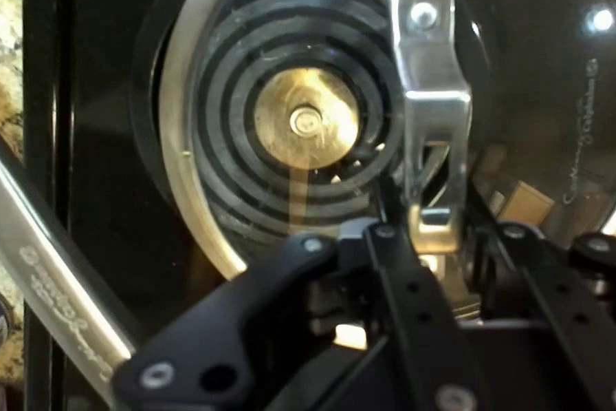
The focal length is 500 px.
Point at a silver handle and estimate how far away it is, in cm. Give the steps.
Position in the image: (438, 111)
Opposite edges: (404, 122), (472, 117)
Size in the image = √((472 − 404)² + (122 − 117)²) = 68 px
Real size ≈ 1.8 cm
Depth = focal length × real size ÷ size in the image = 500 × 1.8 ÷ 68 = 13.2 cm
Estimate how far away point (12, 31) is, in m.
0.30
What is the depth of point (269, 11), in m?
0.22
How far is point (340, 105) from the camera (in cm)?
24.0
